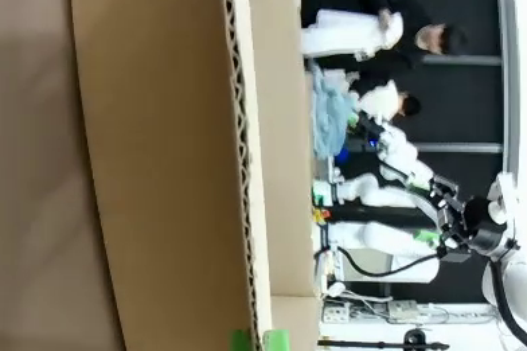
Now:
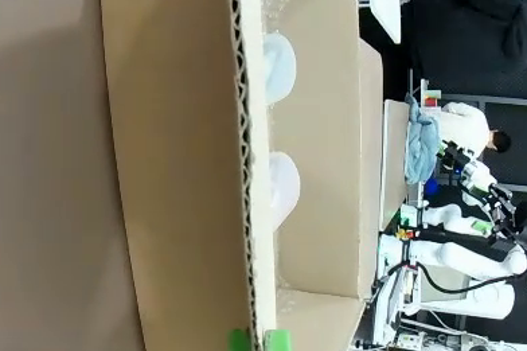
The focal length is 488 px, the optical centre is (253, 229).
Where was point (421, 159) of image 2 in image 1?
[330, 132]
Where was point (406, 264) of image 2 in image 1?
[327, 250]
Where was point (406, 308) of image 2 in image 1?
[330, 290]
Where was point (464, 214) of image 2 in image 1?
[381, 185]
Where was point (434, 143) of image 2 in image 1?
[343, 114]
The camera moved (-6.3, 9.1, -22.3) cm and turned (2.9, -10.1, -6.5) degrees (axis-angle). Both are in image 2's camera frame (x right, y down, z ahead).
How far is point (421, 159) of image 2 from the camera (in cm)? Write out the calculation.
Match in image 1: (330, 132)
Lens distortion: too large to triangulate
Estimated depth ~ 291.5 cm
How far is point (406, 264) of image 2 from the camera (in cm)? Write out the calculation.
Match in image 1: (327, 250)
Lens distortion: too large to triangulate
Estimated depth ~ 230.3 cm
